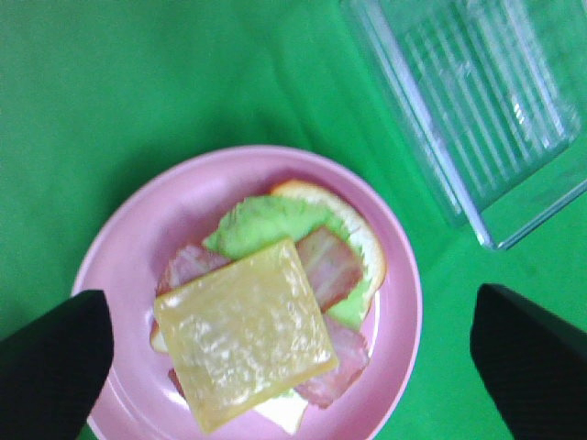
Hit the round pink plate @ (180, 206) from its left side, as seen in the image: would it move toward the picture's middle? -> yes
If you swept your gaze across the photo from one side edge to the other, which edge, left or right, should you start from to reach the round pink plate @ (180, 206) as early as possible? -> left
